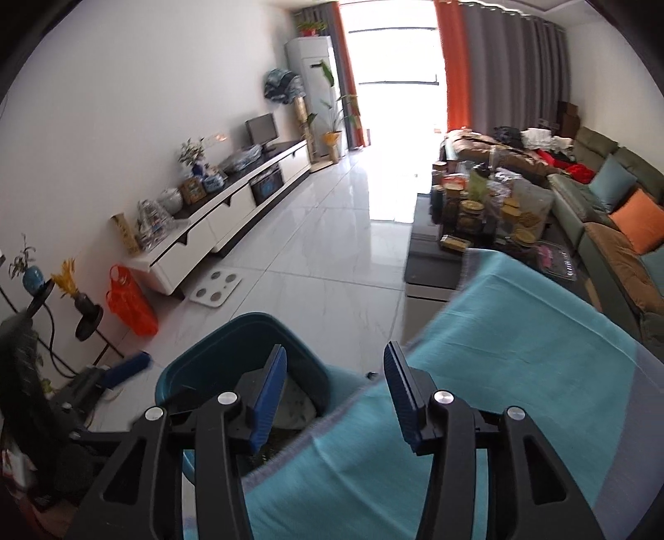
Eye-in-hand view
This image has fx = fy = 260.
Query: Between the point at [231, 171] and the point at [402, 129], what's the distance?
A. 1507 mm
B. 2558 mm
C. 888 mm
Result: B. 2558 mm
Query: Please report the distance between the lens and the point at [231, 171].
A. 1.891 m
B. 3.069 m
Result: A. 1.891 m
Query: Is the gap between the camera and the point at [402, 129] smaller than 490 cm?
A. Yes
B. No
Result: A. Yes
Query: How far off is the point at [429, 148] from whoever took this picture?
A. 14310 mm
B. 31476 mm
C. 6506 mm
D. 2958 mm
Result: D. 2958 mm
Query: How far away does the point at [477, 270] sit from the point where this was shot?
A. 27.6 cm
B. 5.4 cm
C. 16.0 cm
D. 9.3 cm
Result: A. 27.6 cm
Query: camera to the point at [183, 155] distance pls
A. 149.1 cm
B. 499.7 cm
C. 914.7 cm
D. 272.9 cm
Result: A. 149.1 cm
